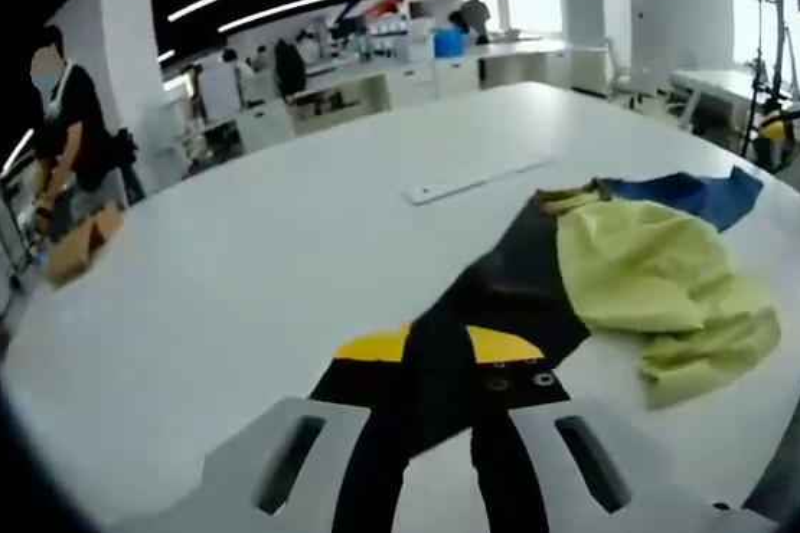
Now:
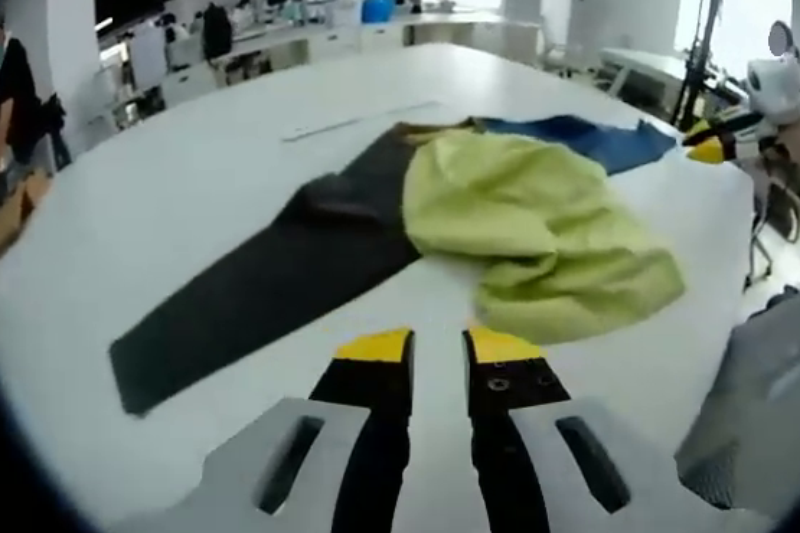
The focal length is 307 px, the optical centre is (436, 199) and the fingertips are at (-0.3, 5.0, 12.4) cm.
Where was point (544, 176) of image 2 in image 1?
[683, 248]
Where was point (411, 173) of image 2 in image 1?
[562, 247]
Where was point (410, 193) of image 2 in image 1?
[567, 269]
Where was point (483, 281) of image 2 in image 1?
[645, 355]
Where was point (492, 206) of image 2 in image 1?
[641, 280]
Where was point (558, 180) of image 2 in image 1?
[694, 251]
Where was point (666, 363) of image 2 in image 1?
[765, 402]
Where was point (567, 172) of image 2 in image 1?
[700, 242]
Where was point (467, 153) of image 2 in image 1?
[612, 226]
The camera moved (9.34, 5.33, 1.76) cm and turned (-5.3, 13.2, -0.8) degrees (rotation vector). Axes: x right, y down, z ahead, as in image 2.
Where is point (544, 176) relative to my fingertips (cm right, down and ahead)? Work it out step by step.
Match in image 1: (683, 248)
Lens distortion: too large to triangulate
Depth ~ 29.0 cm
Right of the camera ~ 10.7 cm
Down from the camera ~ -2.3 cm
From the fingertips = (right, down, depth) - fingertips = (10.7, -2.3, 29.0) - (-0.3, 5.0, 12.4) = (11.0, -7.3, 16.6) cm
Between the fingers? no
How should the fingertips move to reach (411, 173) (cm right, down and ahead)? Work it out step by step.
Match in image 1: (562, 247)
Lens distortion: too large to triangulate
Depth ~ 33.5 cm
Right of the camera = (x - centre x) * depth / focal length = (411 - 436) * 33.5 / 307 = -2.7 cm
Down from the camera = (y - centre y) * depth / focal length = (173 - 199) * 33.5 / 307 = -2.8 cm
From the fingertips = (right, down, depth) - fingertips = (-2.7, -2.8, 33.5) - (-0.3, 5.0, 12.4) = (-2.4, -7.8, 21.1) cm
Between the fingers? no
